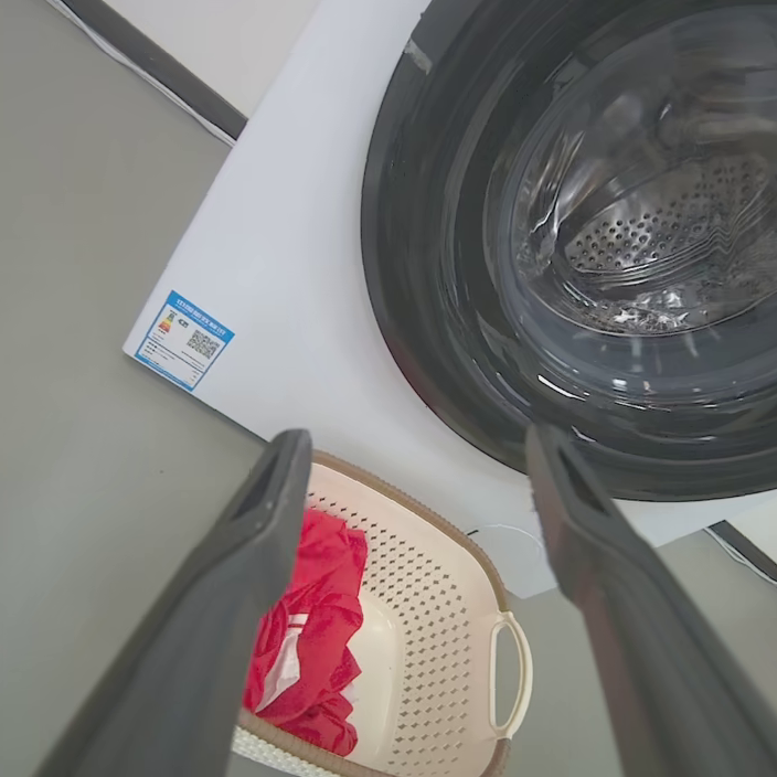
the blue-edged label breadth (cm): 7
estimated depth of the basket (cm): 59
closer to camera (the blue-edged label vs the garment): garment
